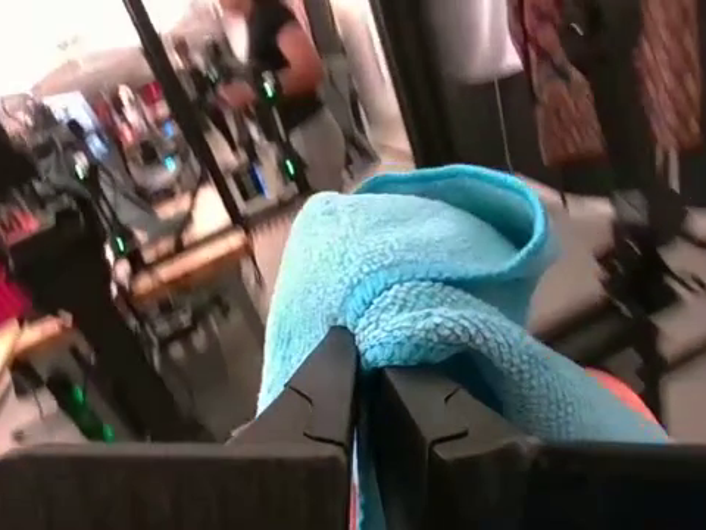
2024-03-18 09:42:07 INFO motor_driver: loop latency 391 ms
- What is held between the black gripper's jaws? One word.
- Cloth
- Compare the depth of the surface at (422, 483) and the surface at (384, 259). Which is farther?
- the surface at (384, 259)
- Camera distance of the teal towel at (391, 337)? Round it.
- 0.09 meters
- For this photo, is the surface at (190, 440) or the surface at (269, 429) closer to the camera?
- the surface at (269, 429)
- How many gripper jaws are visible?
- Two jaws
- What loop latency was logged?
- The logged loop latency was 391 ms.
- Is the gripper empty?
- No, it isn't.
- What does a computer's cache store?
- Frequently used data
